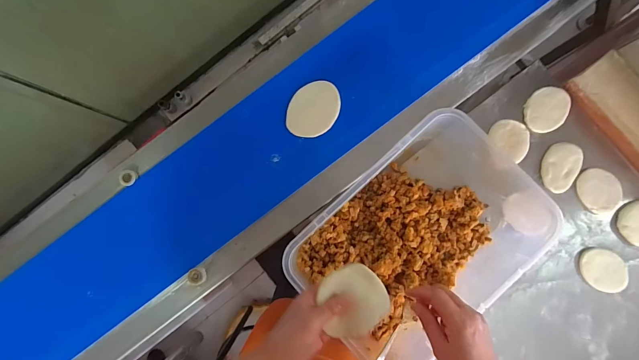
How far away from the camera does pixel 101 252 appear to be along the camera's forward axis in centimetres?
73.0

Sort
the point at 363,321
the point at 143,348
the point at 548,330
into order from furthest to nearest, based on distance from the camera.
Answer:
the point at 548,330
the point at 143,348
the point at 363,321

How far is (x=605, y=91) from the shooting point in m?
0.562

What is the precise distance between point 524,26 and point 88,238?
3.251 feet

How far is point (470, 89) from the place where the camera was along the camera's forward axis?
0.574 m

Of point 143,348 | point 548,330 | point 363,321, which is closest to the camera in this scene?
point 363,321

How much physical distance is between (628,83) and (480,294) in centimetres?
46.9

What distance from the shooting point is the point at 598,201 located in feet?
1.906

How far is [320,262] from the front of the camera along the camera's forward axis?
0.531 metres

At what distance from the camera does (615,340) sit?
572 mm

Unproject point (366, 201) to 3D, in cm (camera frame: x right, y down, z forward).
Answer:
(9.1, 4.2, 58.7)

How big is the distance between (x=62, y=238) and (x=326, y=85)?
629 millimetres

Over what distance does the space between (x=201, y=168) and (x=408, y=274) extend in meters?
0.441

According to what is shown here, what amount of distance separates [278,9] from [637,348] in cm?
125.7

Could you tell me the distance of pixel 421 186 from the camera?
58.8 cm

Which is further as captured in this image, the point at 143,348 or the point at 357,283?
the point at 143,348

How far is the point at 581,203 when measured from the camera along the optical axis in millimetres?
589

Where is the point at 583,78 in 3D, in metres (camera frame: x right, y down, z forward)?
(0.496, -0.191, 0.573)

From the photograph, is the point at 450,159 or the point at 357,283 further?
the point at 450,159

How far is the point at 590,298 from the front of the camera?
1.885 ft

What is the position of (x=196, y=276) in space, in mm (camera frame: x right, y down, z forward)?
(-228, 179, 566)

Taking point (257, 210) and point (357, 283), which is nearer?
point (357, 283)

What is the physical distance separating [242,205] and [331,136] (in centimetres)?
22.3
